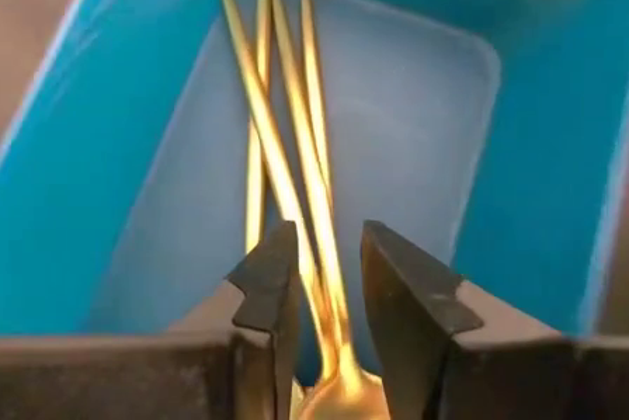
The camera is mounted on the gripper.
how far forward along the gripper's axis is the blue tray at [55, 195] relative to the finger tips
Report lengths in m. -> For the fingertips to be even with the blue tray at [55, 195], the arm must advance 0.014 m.
For this image, determine the depth of the gold spoons at [299, 125]. Report lengths in m. -> The gold spoons at [299, 125] appear at a camera distance of 0.158 m.
Which way, and how far, should the hand shift sideways to be centered on the gold spoons at [299, 125]? Report lengths in m. -> Compared with the fingertips, the gold spoons at [299, 125] sit off to the side by 0.007 m left.
Work out how much the end effector should move sideways and vertically to point at the blue tray at [55, 195]. Report lengths in m. -> The planar move that aligns the end effector with the blue tray at [55, 195] is 0.073 m left and 0.006 m up.
Seen from my wrist camera, is the gold spoons at [299, 125] above or below my line, and how far? Report lengths in m. -> Viewed through the wrist-mounted camera, the gold spoons at [299, 125] are displaced vertically from the gripper's boresight by 0.014 m up.
